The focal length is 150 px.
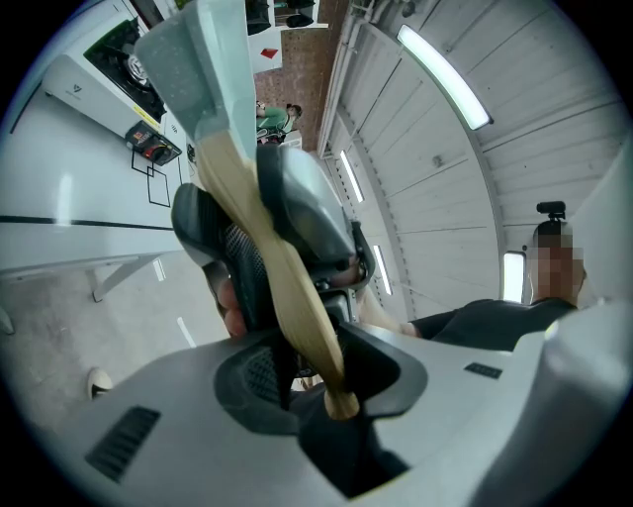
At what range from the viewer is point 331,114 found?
7.305ft

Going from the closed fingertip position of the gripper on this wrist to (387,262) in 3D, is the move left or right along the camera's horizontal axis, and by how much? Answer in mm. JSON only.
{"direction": "right", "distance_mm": 1478}

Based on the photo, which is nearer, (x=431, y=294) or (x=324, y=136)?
(x=431, y=294)

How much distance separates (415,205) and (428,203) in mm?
234

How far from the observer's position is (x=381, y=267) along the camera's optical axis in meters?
3.12

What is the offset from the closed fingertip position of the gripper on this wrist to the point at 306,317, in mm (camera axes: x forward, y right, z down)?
(-26, -14, -16)

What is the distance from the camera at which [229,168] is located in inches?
2.94

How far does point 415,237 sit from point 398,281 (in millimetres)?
1067

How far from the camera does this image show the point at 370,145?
85.27 inches

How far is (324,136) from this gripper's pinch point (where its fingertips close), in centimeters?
387.5

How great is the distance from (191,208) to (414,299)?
10.803 feet

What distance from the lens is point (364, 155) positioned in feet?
7.79

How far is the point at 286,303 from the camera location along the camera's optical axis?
0.09 meters

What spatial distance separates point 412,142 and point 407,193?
0.71 meters

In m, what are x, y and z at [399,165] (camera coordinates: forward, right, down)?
(1.797, 1.186, -1.254)

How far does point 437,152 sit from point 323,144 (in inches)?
108.40

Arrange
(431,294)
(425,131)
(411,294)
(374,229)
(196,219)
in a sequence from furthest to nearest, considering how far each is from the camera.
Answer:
(374,229) > (411,294) > (431,294) > (425,131) > (196,219)

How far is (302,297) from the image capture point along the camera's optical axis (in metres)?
0.08

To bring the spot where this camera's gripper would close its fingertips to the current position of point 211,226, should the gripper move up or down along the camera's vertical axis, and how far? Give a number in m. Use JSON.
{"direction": "up", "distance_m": 0.070}

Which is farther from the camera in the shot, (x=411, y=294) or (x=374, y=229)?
(x=374, y=229)

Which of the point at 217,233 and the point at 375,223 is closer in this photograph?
the point at 217,233

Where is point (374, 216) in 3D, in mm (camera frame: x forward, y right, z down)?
(2874, 1184, -755)

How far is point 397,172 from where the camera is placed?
6.229 ft

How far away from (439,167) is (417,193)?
49.3 cm

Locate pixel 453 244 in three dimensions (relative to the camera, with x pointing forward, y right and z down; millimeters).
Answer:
(1413, 1641, -112)

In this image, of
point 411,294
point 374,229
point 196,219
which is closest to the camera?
point 196,219

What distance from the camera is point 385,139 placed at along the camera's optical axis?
1.79 meters
